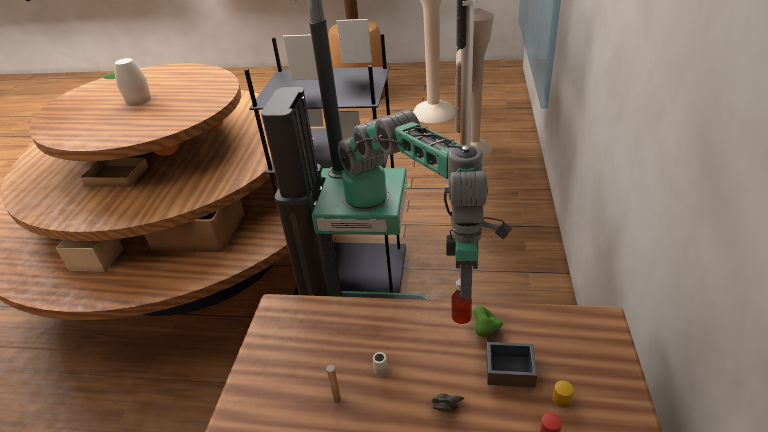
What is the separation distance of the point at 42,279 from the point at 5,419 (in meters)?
0.631

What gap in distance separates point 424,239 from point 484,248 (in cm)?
34.8

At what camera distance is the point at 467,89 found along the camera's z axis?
2.672 meters

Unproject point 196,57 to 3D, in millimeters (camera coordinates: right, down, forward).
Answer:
(-1986, -1679, 5529)

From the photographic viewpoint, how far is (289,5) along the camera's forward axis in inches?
200.02

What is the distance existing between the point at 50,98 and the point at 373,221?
197.04 inches

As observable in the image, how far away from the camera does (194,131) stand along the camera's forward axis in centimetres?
231.9

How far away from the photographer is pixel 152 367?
2447 millimetres

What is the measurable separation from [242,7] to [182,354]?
3.822 metres

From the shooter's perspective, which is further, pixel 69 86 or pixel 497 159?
pixel 69 86

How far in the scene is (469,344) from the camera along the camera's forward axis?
1448 millimetres

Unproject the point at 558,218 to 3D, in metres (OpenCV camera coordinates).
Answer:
(1.027, 0.015, 3.072)

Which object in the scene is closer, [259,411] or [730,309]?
[730,309]

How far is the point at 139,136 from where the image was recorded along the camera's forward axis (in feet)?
7.411

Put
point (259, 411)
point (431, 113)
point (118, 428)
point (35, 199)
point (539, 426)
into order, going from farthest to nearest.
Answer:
1. point (431, 113)
2. point (35, 199)
3. point (118, 428)
4. point (259, 411)
5. point (539, 426)

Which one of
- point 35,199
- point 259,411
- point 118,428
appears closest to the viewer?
point 259,411

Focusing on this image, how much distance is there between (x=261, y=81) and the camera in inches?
203.79

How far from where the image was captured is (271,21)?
5198mm

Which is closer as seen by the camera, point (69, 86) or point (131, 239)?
point (131, 239)

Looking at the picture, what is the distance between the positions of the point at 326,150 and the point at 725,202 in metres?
1.606

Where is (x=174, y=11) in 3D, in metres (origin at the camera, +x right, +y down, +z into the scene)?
(-2.109, -2.059, 5.257)

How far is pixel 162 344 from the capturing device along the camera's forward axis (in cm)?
255.5

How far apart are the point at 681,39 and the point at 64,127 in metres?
2.469
